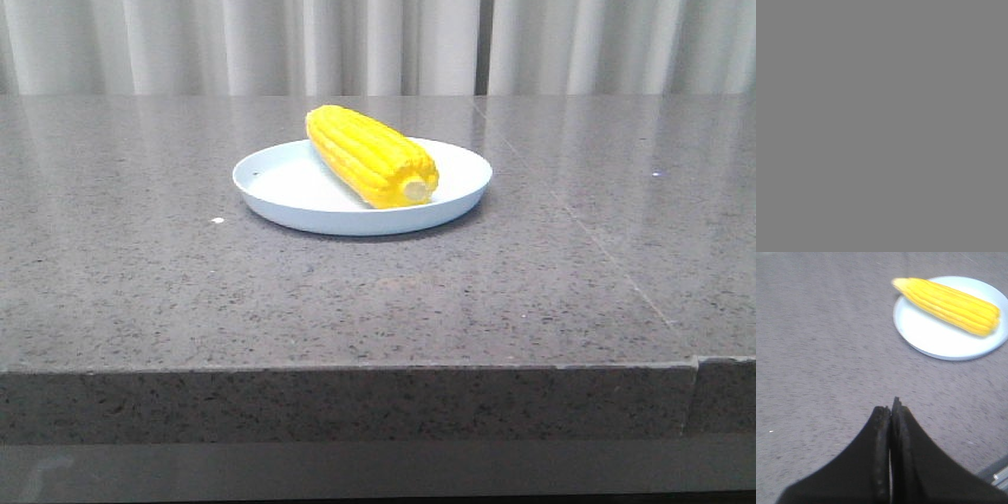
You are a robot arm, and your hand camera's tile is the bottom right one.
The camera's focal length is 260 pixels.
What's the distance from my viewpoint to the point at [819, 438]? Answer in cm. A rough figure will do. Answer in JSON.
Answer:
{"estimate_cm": 33}
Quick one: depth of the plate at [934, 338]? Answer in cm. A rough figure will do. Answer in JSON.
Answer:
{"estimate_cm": 39}
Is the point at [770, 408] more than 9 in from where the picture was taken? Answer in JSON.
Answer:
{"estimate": true}
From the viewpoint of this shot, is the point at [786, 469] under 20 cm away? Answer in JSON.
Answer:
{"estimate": false}
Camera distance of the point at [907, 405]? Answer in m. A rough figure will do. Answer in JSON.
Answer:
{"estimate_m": 0.34}
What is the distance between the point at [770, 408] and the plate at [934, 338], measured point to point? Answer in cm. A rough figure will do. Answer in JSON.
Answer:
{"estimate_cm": 26}
